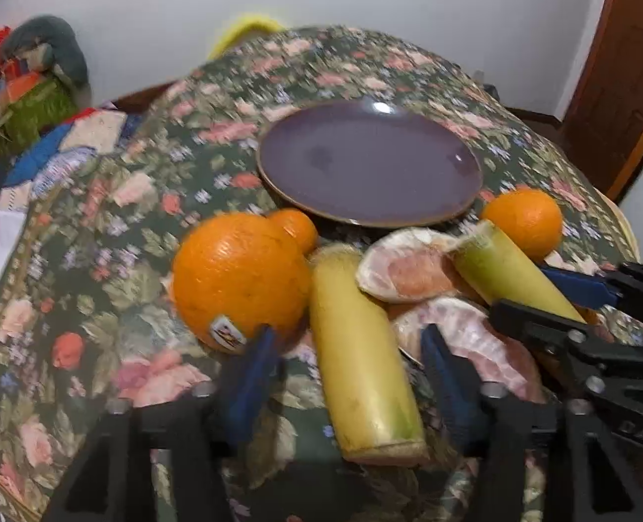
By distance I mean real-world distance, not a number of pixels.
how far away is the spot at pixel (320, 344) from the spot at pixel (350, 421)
3.8 centimetres

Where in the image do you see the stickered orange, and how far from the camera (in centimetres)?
(240, 280), 12.0 centimetres

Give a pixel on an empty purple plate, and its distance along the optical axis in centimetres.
(369, 166), 24.8 centimetres

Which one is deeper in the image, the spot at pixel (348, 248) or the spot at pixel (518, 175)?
the spot at pixel (518, 175)

